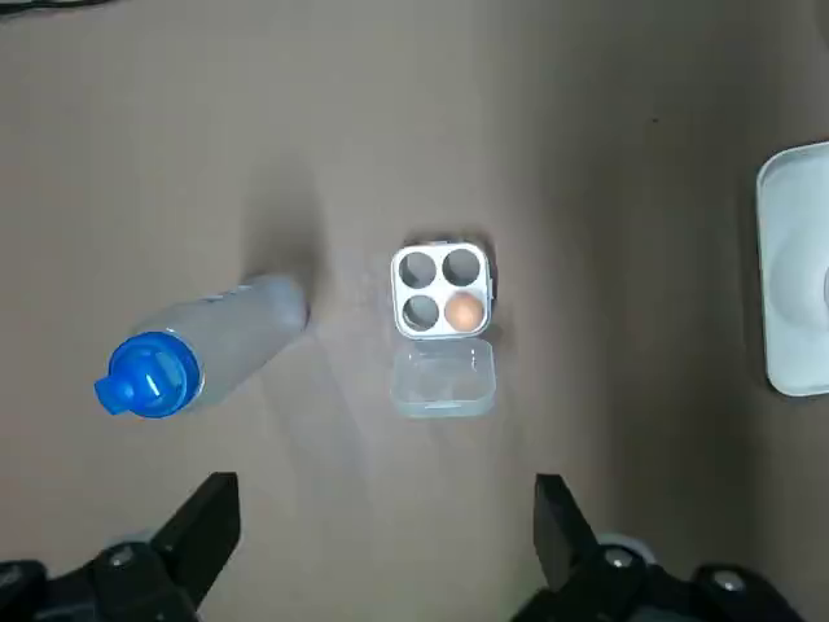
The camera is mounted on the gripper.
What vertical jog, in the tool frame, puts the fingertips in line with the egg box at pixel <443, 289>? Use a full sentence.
The vertical component of the egg box at pixel <443, 289>'s offset from the gripper axis, in the wrist image, is 3.2 centimeters up.
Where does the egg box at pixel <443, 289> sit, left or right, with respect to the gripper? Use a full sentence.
Aligning the TCP with the egg box at pixel <443, 289> requires a shift to the right.
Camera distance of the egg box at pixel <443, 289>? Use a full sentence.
Relative to the camera, the egg box at pixel <443, 289> sits at a depth of 54.6 centimeters.
